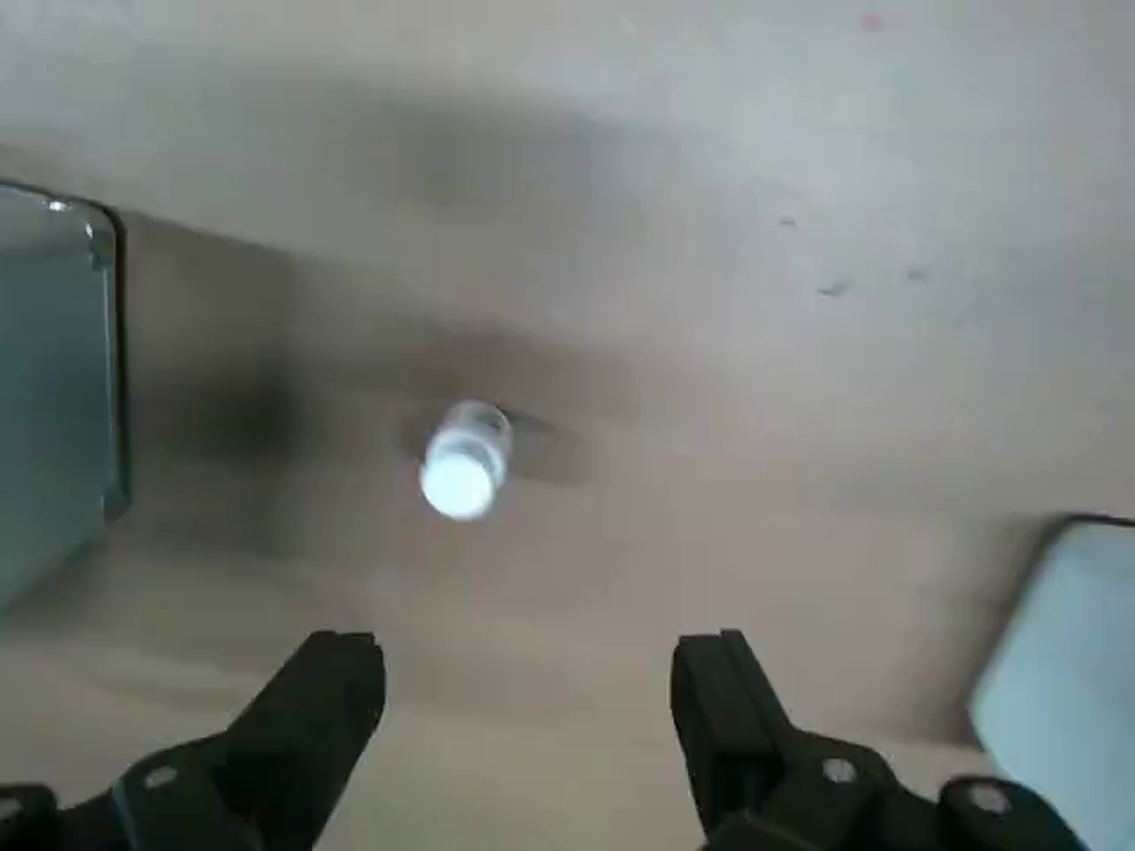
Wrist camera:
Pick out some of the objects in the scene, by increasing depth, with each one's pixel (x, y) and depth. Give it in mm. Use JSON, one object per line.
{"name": "white bottle", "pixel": [463, 468], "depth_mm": 283}
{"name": "gray tray", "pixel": [62, 472], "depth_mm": 307}

